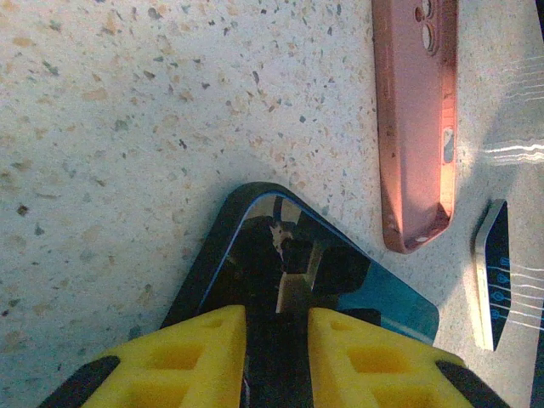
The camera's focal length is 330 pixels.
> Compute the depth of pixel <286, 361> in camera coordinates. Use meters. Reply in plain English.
Pixel <286, 361> sits about 0.107 m away.
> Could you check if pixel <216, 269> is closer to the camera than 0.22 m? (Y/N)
Y
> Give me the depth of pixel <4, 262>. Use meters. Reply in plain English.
Maybe 0.068 m.
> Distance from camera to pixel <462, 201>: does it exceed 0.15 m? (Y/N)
Y
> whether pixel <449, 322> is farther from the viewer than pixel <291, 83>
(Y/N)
Y
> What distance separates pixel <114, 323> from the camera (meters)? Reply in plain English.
About 0.084 m from the camera.
